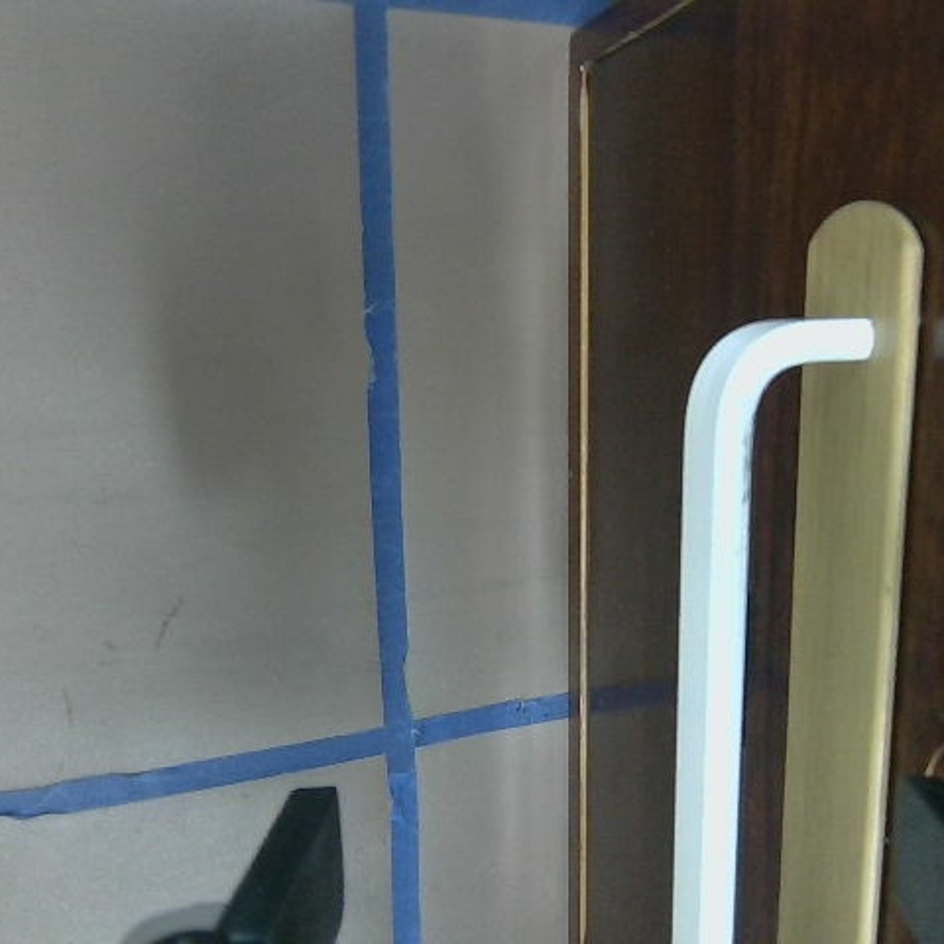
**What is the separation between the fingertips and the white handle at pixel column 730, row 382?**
From the end effector fingertips to the white handle at pixel column 730, row 382 it is 7.6 cm.

